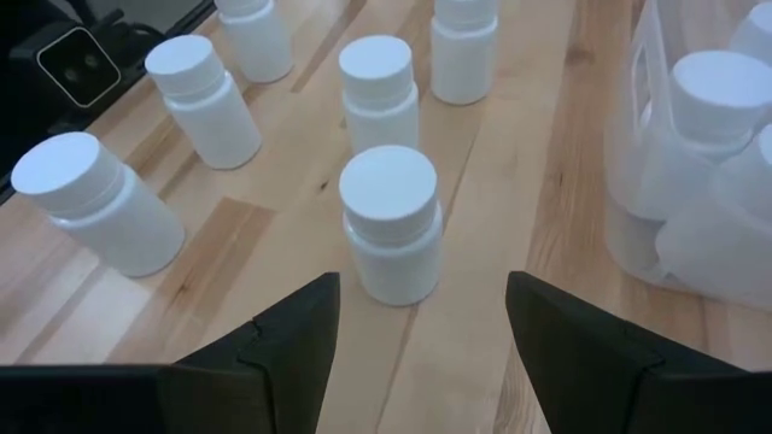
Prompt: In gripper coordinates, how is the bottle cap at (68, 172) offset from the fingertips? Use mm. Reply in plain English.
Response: Roughly 141 mm left, 18 mm up and 59 mm forward.

